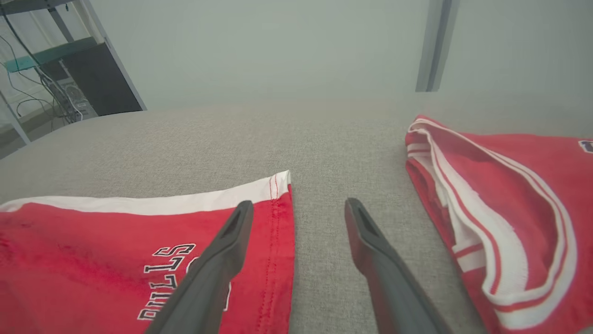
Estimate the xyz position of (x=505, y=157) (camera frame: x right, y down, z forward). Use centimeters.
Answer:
(16.5, -2.2, 17.4)

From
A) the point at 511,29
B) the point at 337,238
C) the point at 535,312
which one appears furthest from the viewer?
the point at 511,29

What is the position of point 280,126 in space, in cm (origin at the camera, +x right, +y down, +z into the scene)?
(-2.1, -8.7, 33.5)

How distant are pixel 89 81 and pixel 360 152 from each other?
154.8 centimetres

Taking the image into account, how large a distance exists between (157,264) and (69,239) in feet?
0.291

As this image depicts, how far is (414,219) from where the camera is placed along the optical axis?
177 mm

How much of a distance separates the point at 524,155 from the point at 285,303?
0.220 metres

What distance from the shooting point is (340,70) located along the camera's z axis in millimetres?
653

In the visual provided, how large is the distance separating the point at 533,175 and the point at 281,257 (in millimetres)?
190

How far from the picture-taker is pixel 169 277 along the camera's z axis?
0.487ft

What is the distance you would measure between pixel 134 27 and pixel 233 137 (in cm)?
69.6

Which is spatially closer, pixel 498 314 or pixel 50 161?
pixel 498 314

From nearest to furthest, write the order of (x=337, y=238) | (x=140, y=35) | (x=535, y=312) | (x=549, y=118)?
(x=535, y=312), (x=337, y=238), (x=549, y=118), (x=140, y=35)

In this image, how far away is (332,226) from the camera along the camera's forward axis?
0.605 feet

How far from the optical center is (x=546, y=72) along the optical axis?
54.6 centimetres

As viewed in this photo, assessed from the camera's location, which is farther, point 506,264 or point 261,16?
point 261,16

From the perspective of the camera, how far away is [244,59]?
2.260 feet

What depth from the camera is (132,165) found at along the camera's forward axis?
0.307m

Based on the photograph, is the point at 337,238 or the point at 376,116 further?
the point at 376,116

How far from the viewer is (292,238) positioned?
17.3cm

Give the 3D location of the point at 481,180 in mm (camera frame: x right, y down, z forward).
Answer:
(138, -4, 166)

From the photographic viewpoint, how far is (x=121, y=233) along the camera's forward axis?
0.584ft

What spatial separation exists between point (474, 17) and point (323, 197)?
64.9cm
